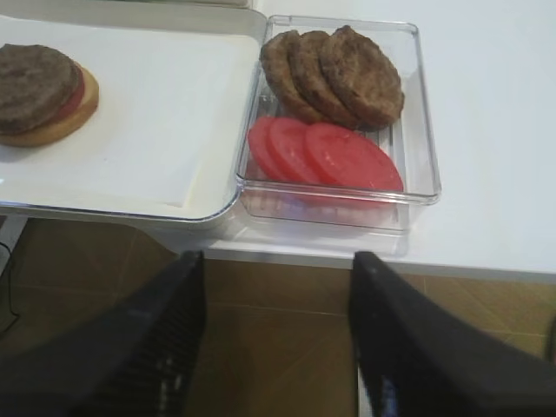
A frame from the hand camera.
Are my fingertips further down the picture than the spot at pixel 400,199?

yes

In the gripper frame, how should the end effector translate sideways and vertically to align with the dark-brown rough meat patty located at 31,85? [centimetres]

left by 19.2 cm, then up by 2.5 cm

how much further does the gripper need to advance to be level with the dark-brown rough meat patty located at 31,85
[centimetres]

23.9 cm

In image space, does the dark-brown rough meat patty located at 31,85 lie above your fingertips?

yes

